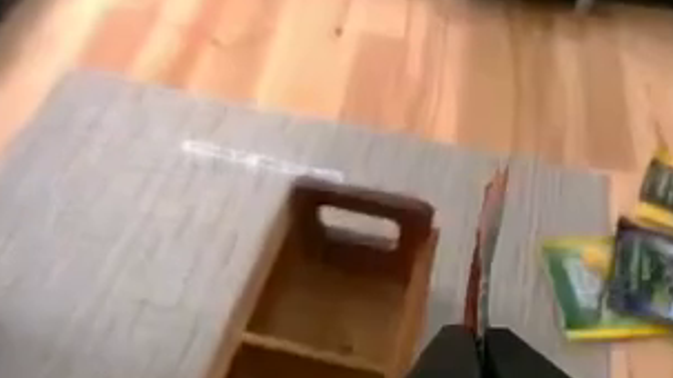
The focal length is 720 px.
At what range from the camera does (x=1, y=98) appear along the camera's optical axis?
48.8 cm

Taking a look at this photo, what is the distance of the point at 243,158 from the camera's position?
0.452 meters

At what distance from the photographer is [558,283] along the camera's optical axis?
1.248ft

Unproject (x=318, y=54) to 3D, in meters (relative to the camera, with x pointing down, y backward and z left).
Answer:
(-0.095, -0.530, 0.011)

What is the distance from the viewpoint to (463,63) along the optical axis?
20.71 inches

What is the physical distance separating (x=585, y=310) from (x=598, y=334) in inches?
0.60

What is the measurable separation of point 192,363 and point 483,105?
0.263m

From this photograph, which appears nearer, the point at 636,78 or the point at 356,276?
the point at 356,276

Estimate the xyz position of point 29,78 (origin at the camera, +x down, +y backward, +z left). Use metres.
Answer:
(-0.071, -0.503, 0.198)

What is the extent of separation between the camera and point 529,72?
1.712ft

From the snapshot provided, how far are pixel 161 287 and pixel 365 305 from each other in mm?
107

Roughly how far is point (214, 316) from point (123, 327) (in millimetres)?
44

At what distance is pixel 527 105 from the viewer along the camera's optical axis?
49.5 centimetres

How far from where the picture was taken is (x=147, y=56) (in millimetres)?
522

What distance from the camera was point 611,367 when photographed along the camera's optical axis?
350 millimetres

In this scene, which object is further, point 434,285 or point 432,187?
point 432,187
